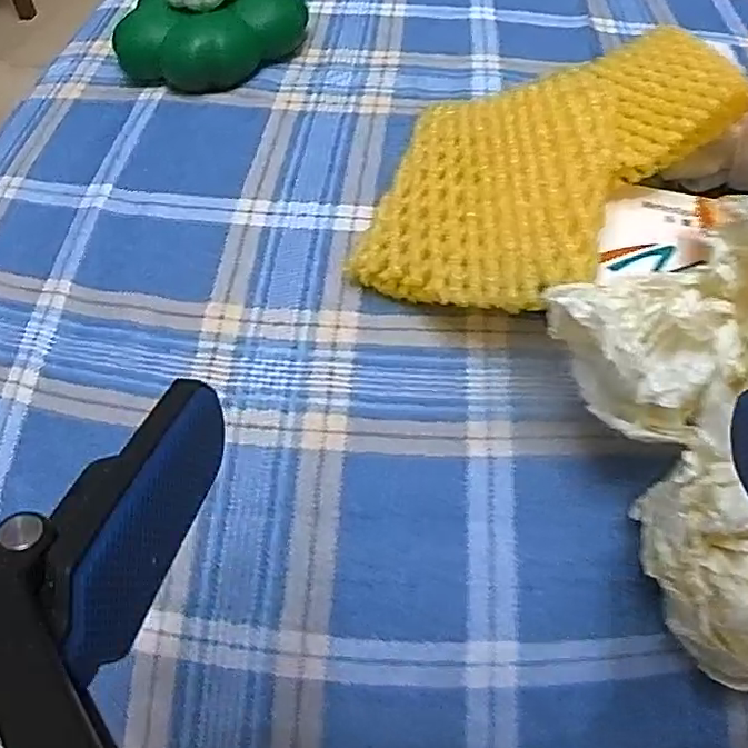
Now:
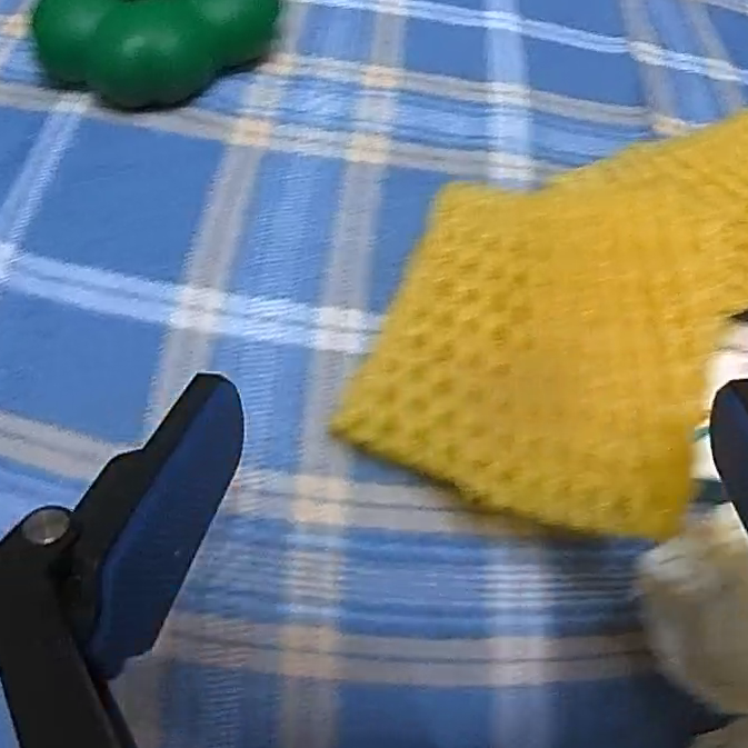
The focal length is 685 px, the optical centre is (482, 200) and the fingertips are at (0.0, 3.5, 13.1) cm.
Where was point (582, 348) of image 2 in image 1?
[520, 197]
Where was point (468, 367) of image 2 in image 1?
[440, 220]
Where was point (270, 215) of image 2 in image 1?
[304, 150]
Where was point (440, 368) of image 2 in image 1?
[420, 222]
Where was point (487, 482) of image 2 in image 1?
[452, 289]
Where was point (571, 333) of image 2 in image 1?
[512, 188]
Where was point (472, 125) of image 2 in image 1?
[456, 83]
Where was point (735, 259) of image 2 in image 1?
[635, 130]
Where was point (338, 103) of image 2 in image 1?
[353, 78]
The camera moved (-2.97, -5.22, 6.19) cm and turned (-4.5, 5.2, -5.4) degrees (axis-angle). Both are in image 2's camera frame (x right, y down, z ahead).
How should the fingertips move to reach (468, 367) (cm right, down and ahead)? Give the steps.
In image 1: (440, 220)
Lens distortion: small
Without the rotation = (440, 220) rotated by (4.5, -5.2, 5.4) degrees = (378, 159)
Parallax in y = 159 - 367 = -208 px
Pixels from centre = 159 - 200 = -41 px
Depth = (focal length * move down - pixels from centre * move ahead) / parallax = (685 * (-5.22) - (-41) * 6.19) / (-208) = (-3575.7 - (-253.79)) / (-208) = -3321.91 / (-208) = 16.0 cm
Right of the camera = (x - centre x) * depth / focal length = (468 - 482) * 16.0 / 685 = -0.3 cm
Down from the camera = (y - centre y) * depth / focal length = (367 - 200) * 16.0 / 685 = 3.9 cm
From the fingertips = (right, down, depth) - fingertips = (-0.3, 3.9, 16.0) - (0.0, 3.5, 13.1) = (-0.3, 0.4, 2.9) cm
Between the fingers? no
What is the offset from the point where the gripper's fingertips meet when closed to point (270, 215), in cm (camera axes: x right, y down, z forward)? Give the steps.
In image 1: (304, 150)
Lens distortion: small
Without the rotation = (304, 150) rotated by (4.5, -5.2, 5.4) degrees = (242, 73)
Parallax in y = 73 - 215 = -142 px
Pixels from centre = 73 - 200 = -127 px
Depth = (focal length * move down - pixels from centre * move ahead) / parallax = (685 * (-5.22) - (-127) * 6.19) / (-142) = (-3575.7 - (-786.13)) / (-142) = -2789.57 / (-142) = 19.6 cm
Right of the camera ≈ -6.3 cm
Down from the camera ≈ 0.4 cm
From the fingertips = (right, down, depth) - fingertips = (-6.3, 0.4, 19.6) - (0.0, 3.5, 13.1) = (-6.3, -3.1, 6.5) cm
Between the fingers? no
